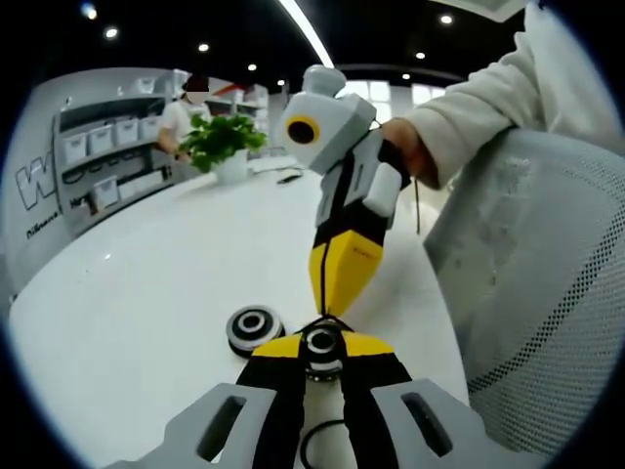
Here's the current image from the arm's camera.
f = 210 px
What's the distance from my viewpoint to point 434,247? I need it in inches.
about 10.3 in
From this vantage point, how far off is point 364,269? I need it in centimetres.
about 12.8 cm
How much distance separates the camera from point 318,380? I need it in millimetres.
about 111 mm
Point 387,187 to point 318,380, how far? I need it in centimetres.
about 13.2 cm
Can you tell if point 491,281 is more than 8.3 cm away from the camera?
yes
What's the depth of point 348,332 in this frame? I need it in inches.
about 4.1 in
